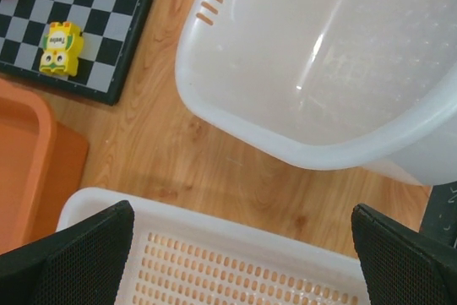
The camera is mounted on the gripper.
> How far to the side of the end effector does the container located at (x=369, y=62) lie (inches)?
Right 5.1 inches.
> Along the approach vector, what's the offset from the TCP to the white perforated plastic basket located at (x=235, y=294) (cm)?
6.9 centimetres.
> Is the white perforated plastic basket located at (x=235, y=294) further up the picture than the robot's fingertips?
No.
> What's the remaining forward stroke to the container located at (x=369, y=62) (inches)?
9.7 inches.
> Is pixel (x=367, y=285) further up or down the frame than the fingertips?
Down.
